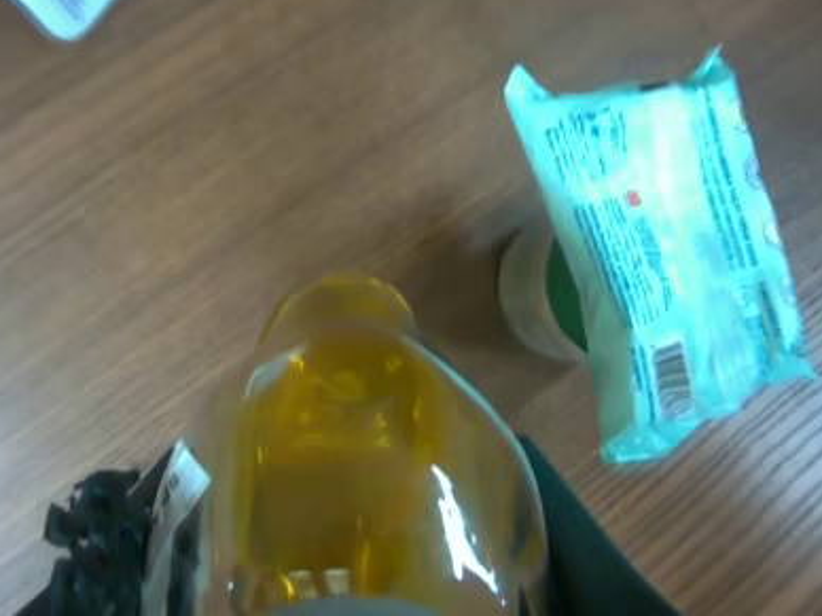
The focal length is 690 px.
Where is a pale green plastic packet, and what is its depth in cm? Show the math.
Pixel: (640, 151)
Edge pixels: (621, 84), (711, 418)
Apparent size = √((711 − 621)² + (418 − 84)²) = 346 px
Physical size ≈ 10.8 cm
Distance from the camera = focal length × physical size / apparent size = 690 × 10.8 / 346 = 21.5 cm
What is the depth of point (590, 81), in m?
0.336
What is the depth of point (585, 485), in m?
0.312
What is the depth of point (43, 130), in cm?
30.4
